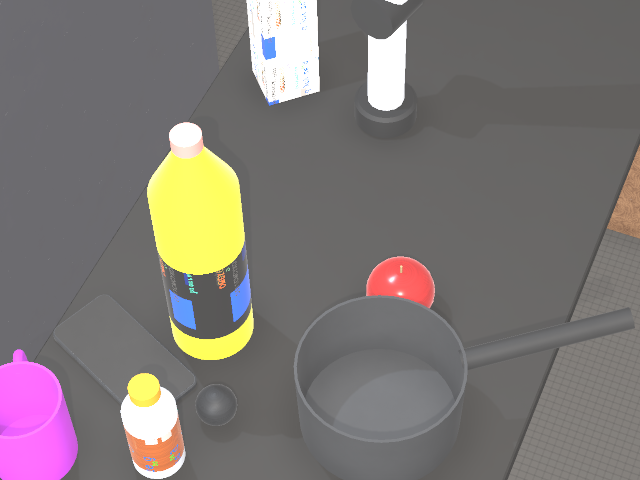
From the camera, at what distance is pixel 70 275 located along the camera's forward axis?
7.702 ft

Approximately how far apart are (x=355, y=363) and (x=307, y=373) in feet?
0.212

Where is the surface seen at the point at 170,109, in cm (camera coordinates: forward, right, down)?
(252.4, -25.6, -22.4)

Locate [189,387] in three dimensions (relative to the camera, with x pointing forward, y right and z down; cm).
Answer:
(153.1, -13.6, 15.3)

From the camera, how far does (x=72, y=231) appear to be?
90.67 inches

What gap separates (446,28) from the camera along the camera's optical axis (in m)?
1.851

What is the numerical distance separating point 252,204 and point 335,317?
246 mm

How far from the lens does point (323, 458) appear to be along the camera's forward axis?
57.63 inches

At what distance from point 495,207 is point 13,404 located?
58.0cm

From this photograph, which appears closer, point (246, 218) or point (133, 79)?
point (246, 218)

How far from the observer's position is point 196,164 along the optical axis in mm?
1351

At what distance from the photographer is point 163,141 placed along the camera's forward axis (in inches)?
99.95

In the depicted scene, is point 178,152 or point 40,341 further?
point 40,341

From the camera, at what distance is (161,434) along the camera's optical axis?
4.633ft

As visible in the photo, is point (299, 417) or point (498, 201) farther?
point (498, 201)

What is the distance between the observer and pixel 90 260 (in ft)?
7.885

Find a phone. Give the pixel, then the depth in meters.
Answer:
[120,350], 1.560 meters

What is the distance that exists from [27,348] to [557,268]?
0.982m
